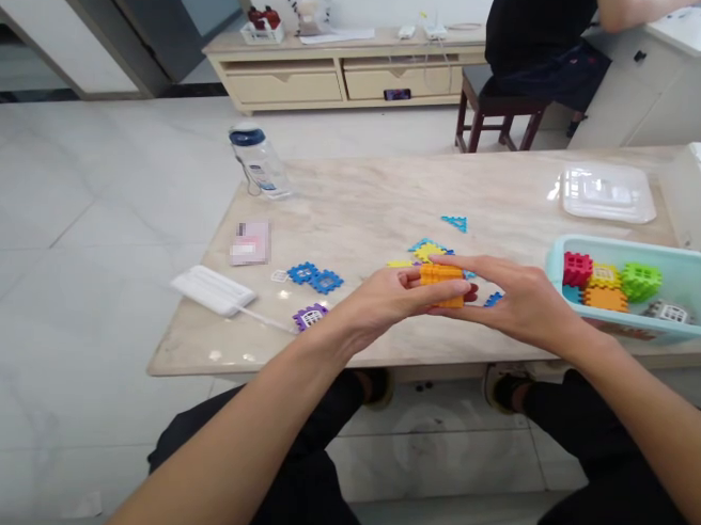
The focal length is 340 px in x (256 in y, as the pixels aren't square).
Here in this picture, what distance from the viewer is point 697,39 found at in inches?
24.28

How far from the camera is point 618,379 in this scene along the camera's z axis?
25.9cm

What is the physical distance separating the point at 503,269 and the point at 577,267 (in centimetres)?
29.9

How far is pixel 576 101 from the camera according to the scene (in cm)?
100.0

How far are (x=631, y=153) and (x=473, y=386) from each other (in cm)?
92.2

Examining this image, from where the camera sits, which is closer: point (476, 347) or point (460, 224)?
point (476, 347)

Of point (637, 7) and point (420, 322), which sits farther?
point (637, 7)

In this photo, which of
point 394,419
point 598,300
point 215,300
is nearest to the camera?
point 598,300

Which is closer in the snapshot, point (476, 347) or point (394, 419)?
point (476, 347)

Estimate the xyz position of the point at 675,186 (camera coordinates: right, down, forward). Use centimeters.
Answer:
(71.3, -21.9, 62.0)

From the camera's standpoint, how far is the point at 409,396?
3.043 ft

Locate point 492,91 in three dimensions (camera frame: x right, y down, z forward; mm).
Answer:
(517, -834, 1114)

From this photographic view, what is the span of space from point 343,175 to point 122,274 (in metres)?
0.992

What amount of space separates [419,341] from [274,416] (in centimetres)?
30.0

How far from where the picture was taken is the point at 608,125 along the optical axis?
0.947 m

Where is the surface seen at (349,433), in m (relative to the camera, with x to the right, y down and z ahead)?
(0.006, 0.571, 0.914)

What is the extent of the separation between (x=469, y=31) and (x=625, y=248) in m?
1.714

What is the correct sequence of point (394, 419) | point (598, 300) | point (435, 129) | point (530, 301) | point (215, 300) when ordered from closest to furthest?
point (530, 301)
point (598, 300)
point (215, 300)
point (394, 419)
point (435, 129)

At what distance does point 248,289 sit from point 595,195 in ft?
2.557

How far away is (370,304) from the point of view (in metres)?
0.313

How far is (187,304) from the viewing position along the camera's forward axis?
670mm

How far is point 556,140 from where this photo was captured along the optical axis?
56.39 inches

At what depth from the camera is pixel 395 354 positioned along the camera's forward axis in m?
0.539
